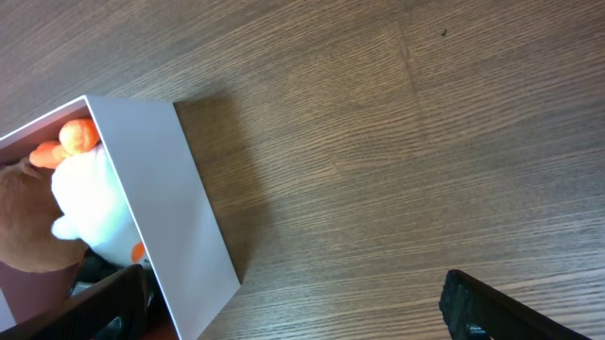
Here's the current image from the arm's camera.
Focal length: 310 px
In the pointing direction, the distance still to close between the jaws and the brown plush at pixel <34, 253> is 13.2 centimetres.
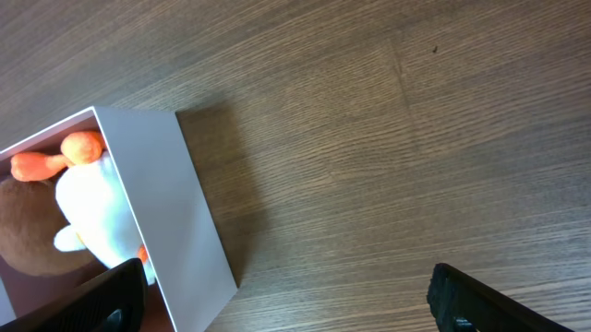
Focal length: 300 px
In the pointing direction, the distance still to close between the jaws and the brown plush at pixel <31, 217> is 14.4 centimetres.
